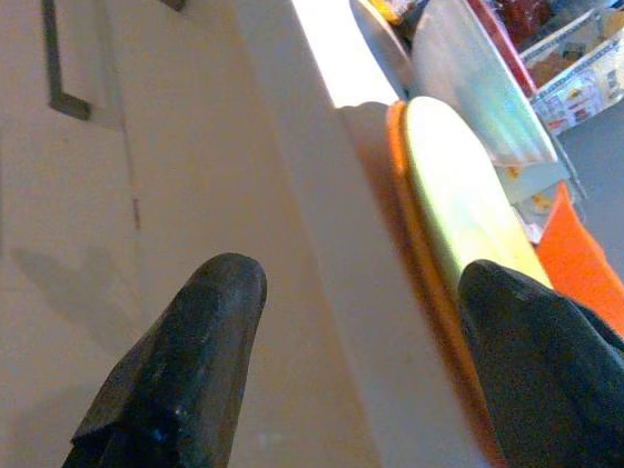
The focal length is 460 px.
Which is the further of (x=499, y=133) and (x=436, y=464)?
(x=499, y=133)

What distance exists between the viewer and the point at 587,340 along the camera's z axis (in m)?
0.06

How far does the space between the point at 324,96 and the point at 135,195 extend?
17.9 centimetres

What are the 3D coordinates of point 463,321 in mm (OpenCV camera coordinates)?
(34, 20, 100)

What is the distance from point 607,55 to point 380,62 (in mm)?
340

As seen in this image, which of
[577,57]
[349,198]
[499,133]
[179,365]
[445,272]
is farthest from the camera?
[577,57]

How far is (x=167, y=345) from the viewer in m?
0.07

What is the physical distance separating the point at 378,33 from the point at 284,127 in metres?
0.22

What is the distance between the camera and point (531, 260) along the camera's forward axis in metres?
0.29

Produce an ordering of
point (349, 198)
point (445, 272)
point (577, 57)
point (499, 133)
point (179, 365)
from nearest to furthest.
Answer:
point (179, 365), point (445, 272), point (349, 198), point (499, 133), point (577, 57)

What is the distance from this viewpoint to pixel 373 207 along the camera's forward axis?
0.17 m

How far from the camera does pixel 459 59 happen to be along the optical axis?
0.28 meters

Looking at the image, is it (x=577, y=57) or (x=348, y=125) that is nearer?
(x=348, y=125)

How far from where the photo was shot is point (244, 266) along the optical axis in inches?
3.64

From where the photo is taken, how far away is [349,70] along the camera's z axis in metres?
0.22

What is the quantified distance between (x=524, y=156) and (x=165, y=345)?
295mm

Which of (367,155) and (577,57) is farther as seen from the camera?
(577,57)

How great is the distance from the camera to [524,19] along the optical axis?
19.79 inches

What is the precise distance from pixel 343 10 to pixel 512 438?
283mm

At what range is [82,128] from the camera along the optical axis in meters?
0.37

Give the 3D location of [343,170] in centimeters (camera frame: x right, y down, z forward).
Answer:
(1.3, -2.6, 18.5)

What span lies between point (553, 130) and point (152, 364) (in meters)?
0.66

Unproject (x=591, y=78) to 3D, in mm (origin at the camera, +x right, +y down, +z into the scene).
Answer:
(323, -180, 503)
